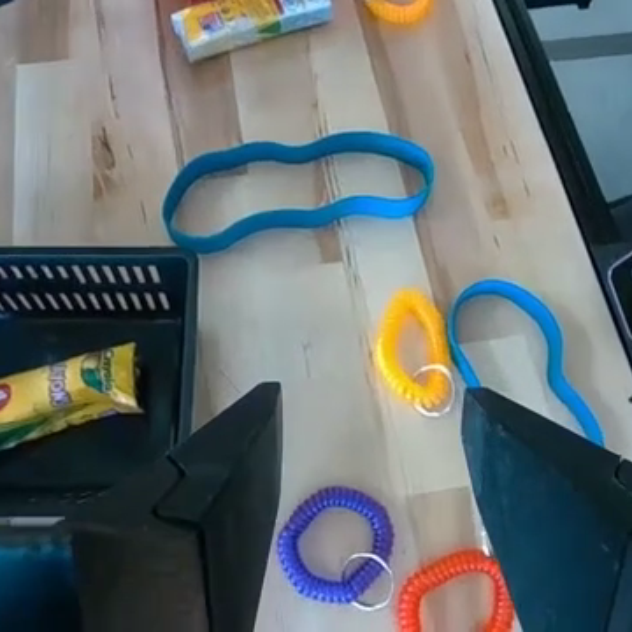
<question>Which side edge of the image is the purple coil not nearer to than the yellow packet at column 27, row 404, right or left?</question>
<answer>left</answer>
<question>Nudging the yellow packet at column 27, row 404 sideways with fingers on its left side in the camera's view: away from the gripper or toward the gripper?</question>
<answer>toward the gripper</answer>
